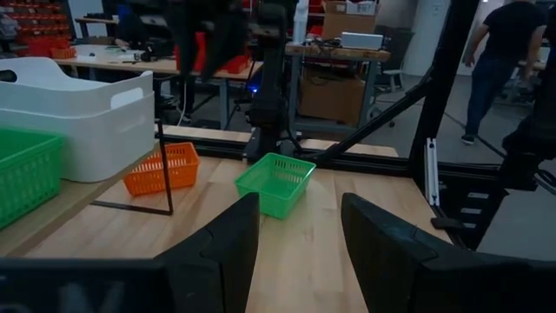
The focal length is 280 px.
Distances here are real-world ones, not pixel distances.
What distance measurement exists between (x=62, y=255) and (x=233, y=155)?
0.410 metres

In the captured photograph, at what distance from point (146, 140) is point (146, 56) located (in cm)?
255.7

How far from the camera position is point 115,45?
2.962 meters

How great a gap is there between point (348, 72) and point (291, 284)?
8.307 ft

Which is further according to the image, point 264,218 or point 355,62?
point 355,62

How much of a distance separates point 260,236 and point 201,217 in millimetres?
117

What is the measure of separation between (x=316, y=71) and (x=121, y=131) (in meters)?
2.405

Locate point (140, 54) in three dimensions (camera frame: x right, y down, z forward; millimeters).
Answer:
(-1298, -976, 2599)

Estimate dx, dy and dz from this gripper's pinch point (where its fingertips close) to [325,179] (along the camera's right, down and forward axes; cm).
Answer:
(9.8, 2.9, 56.1)

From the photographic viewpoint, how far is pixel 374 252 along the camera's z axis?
0.079 m

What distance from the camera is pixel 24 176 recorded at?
25.5cm

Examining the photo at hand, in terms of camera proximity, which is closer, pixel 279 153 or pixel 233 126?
pixel 279 153

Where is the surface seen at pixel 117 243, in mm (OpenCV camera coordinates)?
(-260, 134, 448)

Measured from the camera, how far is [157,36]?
13.39 inches

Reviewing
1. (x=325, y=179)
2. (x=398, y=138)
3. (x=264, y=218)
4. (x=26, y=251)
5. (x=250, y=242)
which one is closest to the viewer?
(x=250, y=242)

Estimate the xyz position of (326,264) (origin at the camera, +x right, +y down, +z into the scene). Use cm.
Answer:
(7.2, 16.4, 43.5)

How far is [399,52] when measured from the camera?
3606 mm

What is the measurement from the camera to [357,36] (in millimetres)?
2235

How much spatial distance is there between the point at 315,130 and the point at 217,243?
2.453 metres

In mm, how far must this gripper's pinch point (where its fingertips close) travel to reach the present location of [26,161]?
279

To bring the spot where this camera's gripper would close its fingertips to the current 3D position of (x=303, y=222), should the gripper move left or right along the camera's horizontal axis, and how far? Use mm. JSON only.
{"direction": "right", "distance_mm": 34}

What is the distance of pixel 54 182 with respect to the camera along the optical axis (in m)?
0.290

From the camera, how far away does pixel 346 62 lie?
8.566ft

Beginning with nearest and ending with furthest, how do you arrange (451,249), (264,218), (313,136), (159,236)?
(451,249), (159,236), (264,218), (313,136)

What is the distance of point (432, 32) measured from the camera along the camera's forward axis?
188.11 inches

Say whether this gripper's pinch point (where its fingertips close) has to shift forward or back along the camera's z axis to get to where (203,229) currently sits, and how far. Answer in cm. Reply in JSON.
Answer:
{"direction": "back", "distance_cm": 3.6}

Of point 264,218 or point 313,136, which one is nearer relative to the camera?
point 264,218
